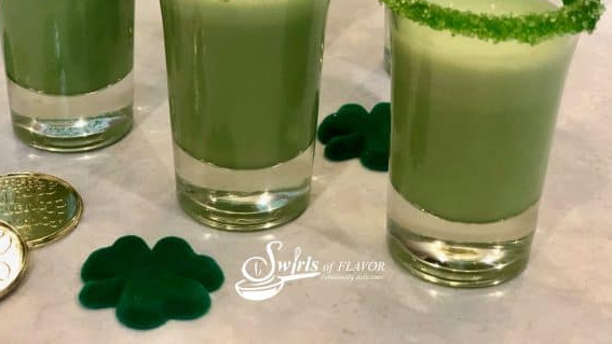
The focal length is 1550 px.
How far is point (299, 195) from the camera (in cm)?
37.6
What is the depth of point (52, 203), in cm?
38.1
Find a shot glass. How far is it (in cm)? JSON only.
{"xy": [476, 105], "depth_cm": 33.5}
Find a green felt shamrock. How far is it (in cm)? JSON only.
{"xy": [149, 281], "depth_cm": 34.8}
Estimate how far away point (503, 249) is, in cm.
35.1
